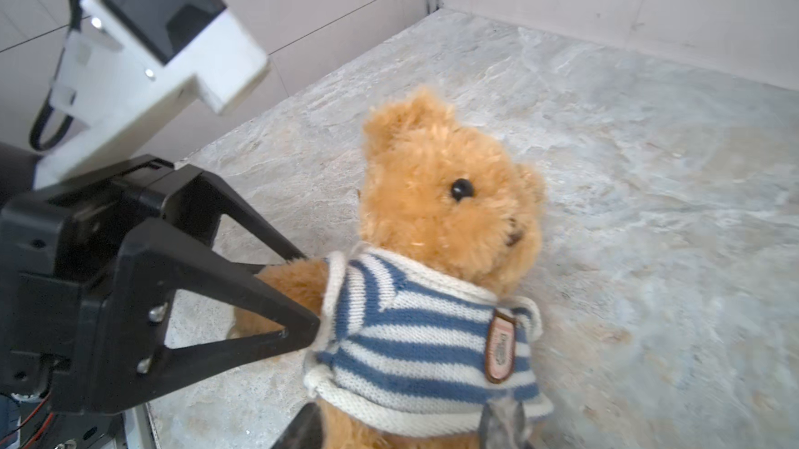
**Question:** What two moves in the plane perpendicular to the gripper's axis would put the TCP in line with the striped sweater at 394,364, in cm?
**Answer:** Move the gripper 0.1 centimeters right and 2.3 centimeters down.

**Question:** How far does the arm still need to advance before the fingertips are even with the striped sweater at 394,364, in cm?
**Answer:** The striped sweater at 394,364: 4.3 centimeters.

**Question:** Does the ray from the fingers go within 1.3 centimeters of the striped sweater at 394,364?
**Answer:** No.

